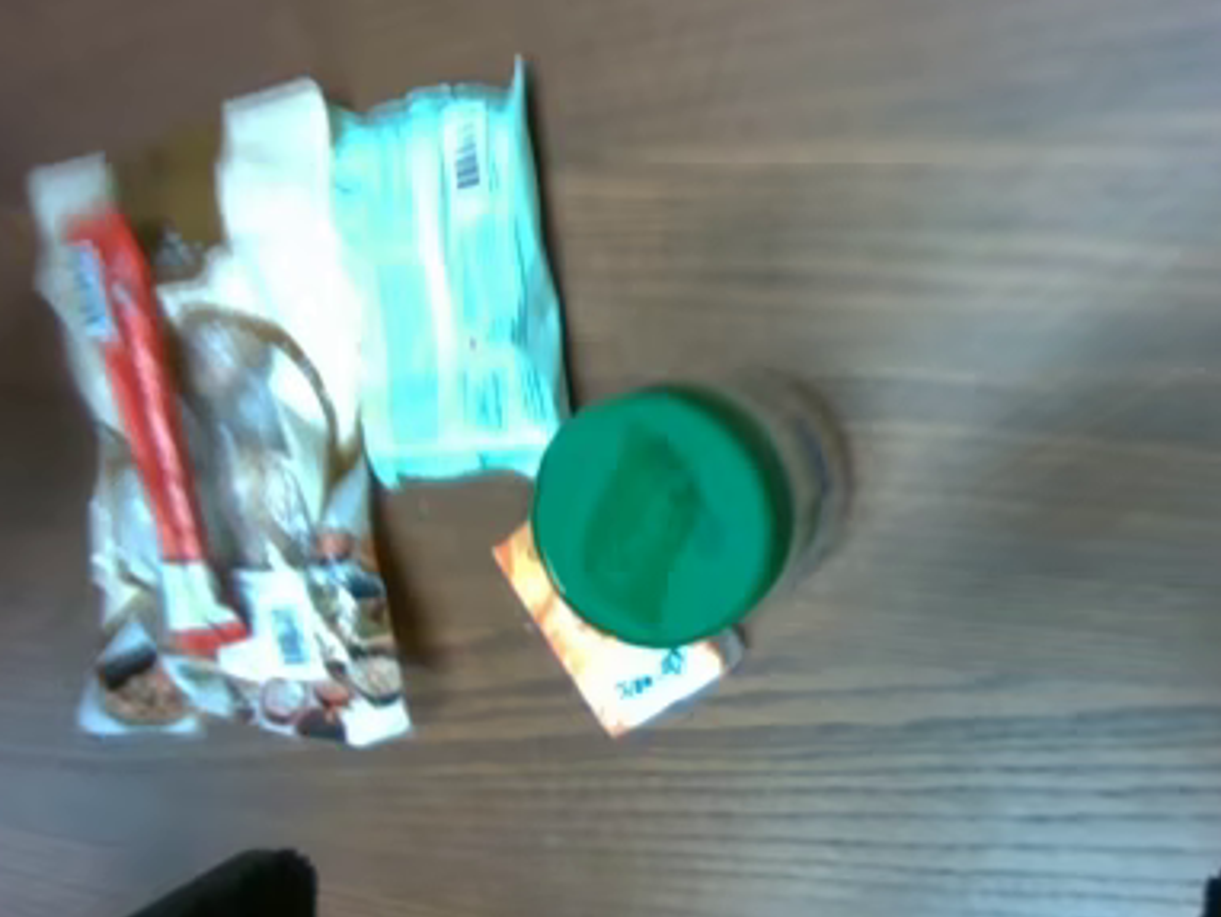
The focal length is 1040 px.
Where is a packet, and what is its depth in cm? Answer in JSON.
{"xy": [199, 292], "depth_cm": 35.7}
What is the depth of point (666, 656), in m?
0.332
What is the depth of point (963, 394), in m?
0.312
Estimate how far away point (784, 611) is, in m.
0.344
